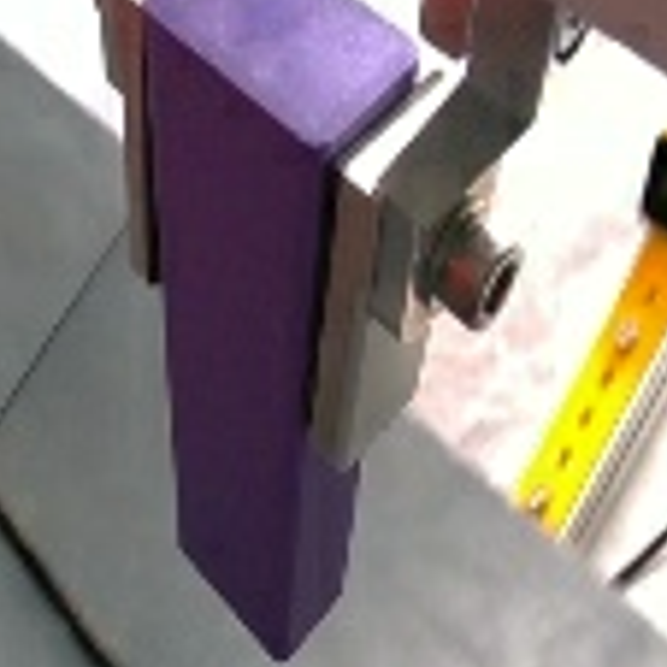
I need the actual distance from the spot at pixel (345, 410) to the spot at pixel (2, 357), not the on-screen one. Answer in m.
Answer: 0.419 meters
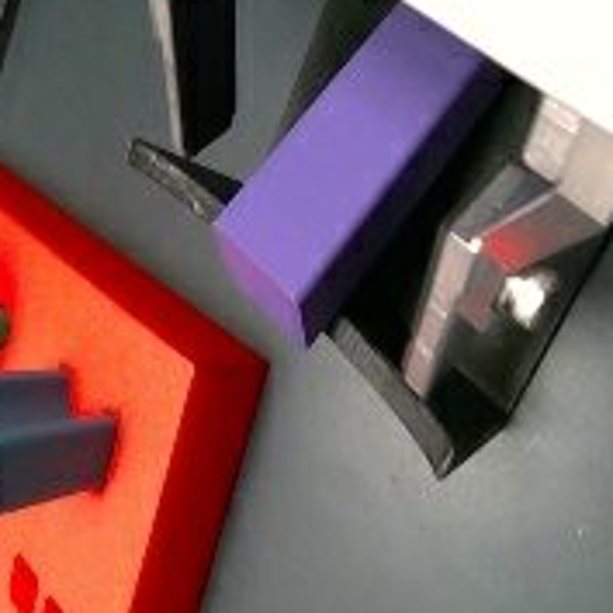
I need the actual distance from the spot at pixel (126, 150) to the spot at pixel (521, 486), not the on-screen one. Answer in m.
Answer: 0.217 meters
